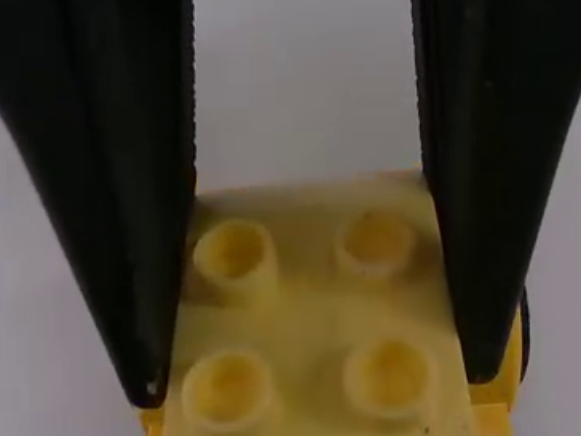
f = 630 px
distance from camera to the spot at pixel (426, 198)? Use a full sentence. The distance from the camera to the spot at pixel (426, 198) is 3.0 in.
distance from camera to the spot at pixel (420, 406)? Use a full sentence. The distance from the camera to the spot at pixel (420, 406) is 2.5 in.
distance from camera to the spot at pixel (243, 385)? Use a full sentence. The distance from the camera to the spot at pixel (243, 385) is 2.7 in.
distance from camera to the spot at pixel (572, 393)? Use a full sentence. The distance from the camera to the spot at pixel (572, 393) is 4.2 in.
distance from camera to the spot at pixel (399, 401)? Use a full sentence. The distance from the camera to the spot at pixel (399, 401) is 2.6 in.
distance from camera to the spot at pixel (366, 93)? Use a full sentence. The distance from the camera to the spot at pixel (366, 93) is 6.0 in.
